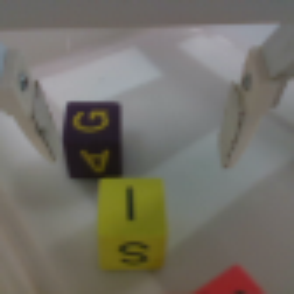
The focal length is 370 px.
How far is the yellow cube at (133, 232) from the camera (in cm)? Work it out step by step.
True span ≈ 4.4 cm
Edges: (133, 180), (133, 267)
Apparent span = 267 − 180 = 87 px
Distance = focal length × true span ÷ apparent span = 370 × 4.4 ÷ 87 = 18.7 cm
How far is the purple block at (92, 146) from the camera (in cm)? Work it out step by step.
True span ≈ 4.5 cm
Edges: (92, 103), (92, 176)
Apparent span = 176 − 103 = 73 px
Distance = focal length × true span ÷ apparent span = 370 × 4.5 ÷ 73 = 22.8 cm
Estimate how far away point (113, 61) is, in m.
0.320
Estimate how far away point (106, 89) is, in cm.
29.4
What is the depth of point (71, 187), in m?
0.228
